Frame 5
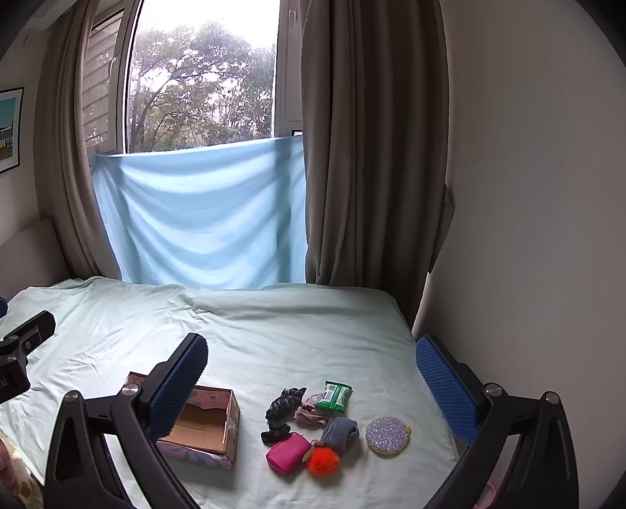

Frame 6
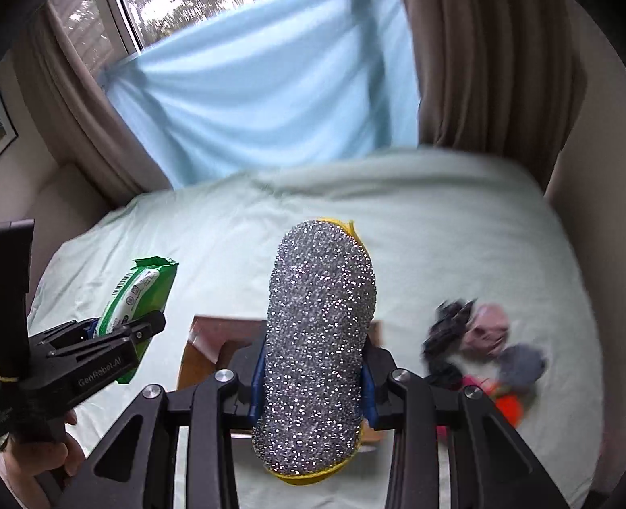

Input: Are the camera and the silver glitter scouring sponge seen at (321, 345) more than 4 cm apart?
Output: yes
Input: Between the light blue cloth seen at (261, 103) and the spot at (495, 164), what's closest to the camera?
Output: The spot at (495, 164), by the look of it.
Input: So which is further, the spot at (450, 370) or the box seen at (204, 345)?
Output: I'd go with the box seen at (204, 345).
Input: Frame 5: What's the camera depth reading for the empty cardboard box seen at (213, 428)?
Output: That's 43.4 cm.
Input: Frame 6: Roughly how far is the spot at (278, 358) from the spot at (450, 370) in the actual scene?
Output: 31.7 cm or so.
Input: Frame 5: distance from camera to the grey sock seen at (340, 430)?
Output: About 39.9 cm.
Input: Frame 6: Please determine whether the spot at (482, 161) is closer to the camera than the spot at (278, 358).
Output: no
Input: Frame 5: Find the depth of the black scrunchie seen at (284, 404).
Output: 48.6 cm.
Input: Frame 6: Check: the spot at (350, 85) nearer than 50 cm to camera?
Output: no
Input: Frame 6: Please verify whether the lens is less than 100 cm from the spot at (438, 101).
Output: yes
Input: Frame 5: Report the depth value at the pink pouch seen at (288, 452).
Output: Maybe 36.9 cm.
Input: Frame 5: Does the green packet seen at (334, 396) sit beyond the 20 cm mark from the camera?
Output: yes
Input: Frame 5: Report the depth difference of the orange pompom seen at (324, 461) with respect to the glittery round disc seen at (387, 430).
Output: About -9.0 cm.
